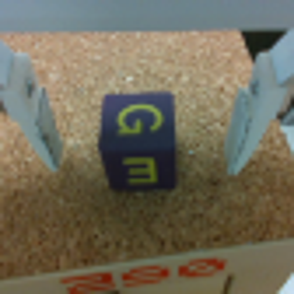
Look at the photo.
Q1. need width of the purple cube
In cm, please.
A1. About 3.3 cm.

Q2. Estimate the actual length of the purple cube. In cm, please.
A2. About 4.6 cm.

